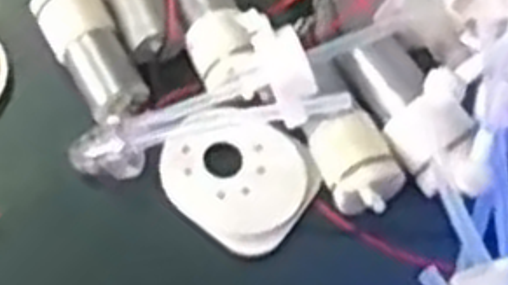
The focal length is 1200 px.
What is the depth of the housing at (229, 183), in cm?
45.6
